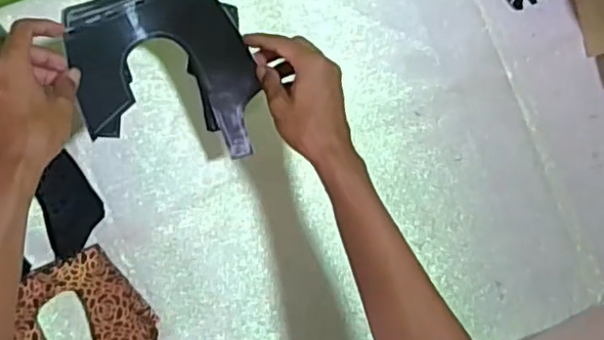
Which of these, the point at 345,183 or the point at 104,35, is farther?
the point at 104,35

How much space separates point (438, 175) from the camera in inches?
31.03

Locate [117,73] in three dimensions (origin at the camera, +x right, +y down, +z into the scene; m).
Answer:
(-0.179, -0.093, 0.612)

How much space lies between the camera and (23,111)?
0.494 metres

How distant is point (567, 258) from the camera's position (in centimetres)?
81.5

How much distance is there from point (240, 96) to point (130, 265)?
24.1 cm

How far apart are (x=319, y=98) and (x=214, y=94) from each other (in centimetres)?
14.0

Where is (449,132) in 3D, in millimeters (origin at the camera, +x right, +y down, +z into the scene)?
(183, -46, 793)

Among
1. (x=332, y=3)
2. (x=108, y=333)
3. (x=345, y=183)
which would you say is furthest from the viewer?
(x=332, y=3)

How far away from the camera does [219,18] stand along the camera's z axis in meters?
0.621

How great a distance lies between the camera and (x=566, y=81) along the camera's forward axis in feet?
2.695

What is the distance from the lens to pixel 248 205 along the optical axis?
29.20 inches

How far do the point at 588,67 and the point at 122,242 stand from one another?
623 millimetres

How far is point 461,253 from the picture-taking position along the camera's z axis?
0.788 m

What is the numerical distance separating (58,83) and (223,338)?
34.6cm

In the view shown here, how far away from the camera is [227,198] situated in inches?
28.99

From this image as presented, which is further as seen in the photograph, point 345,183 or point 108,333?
point 108,333

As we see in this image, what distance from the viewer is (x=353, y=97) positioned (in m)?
0.770

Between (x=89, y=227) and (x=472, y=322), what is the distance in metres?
0.473

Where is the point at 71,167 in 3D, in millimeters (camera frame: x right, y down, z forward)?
(-250, -3, 679)

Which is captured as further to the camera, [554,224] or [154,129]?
[554,224]

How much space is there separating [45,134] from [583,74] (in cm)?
66.0

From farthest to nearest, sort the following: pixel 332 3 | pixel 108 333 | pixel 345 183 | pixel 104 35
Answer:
1. pixel 332 3
2. pixel 108 333
3. pixel 104 35
4. pixel 345 183
